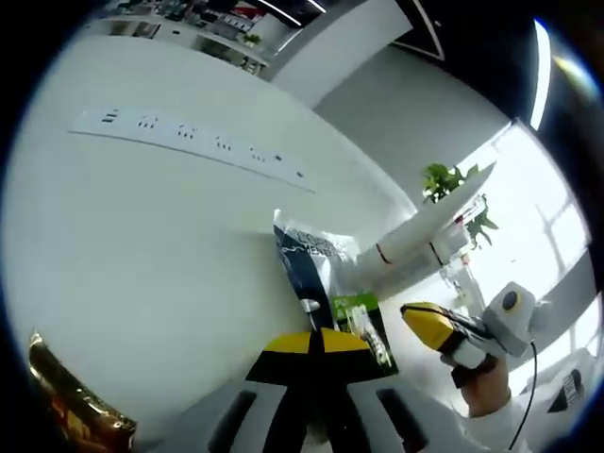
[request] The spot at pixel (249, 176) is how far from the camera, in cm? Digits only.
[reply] 22.7
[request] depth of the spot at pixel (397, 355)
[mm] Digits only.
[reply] 234
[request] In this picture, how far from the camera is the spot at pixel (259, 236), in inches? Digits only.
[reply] 7.4
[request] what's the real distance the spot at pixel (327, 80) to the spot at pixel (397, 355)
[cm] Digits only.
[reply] 274.6
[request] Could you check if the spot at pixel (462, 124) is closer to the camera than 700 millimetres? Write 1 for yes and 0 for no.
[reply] 0
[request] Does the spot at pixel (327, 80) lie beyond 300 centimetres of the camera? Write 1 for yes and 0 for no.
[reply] 0
